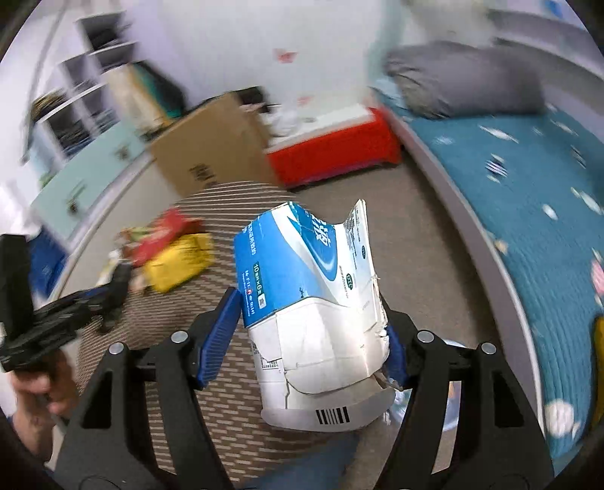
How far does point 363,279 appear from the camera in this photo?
0.097 meters

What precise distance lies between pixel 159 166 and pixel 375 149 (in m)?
1.236

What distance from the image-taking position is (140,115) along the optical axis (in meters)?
0.938

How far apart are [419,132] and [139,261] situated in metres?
1.048

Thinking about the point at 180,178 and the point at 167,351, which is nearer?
the point at 167,351

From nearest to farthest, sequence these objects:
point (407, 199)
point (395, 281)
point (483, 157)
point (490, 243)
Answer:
point (490, 243)
point (483, 157)
point (395, 281)
point (407, 199)

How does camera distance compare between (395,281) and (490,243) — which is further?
(395,281)

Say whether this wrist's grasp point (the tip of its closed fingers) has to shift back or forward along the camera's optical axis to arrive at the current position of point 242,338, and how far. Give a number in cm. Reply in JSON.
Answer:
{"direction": "forward", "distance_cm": 6.8}

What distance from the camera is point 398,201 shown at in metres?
1.198

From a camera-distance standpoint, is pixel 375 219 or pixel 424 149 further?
pixel 375 219

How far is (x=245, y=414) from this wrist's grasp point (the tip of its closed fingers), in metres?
0.123

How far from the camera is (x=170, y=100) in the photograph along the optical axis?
3.442 feet

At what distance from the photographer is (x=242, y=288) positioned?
0.111 m

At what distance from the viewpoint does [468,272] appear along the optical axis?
0.773 m

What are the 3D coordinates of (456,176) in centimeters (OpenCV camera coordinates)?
(48.1, -17.5, 60.6)

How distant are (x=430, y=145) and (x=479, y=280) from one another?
1.885 ft

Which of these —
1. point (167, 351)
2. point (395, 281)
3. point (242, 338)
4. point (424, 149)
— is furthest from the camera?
point (395, 281)

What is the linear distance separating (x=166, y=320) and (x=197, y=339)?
9.27 inches

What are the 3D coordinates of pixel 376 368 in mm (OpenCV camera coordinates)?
(28, 52, 75)

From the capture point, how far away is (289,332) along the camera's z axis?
0.085 metres

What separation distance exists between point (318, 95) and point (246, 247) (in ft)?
5.247

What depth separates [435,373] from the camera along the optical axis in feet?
0.177

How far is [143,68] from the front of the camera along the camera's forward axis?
0.933 meters

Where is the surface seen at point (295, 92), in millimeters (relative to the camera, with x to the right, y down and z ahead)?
(-55, -964, 1390)

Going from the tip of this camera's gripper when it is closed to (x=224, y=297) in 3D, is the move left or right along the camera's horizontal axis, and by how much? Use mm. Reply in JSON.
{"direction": "left", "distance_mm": 39}

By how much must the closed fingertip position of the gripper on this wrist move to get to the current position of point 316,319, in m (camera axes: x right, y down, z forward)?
(0.004, -0.003, -0.045)

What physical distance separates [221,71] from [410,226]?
1552 millimetres
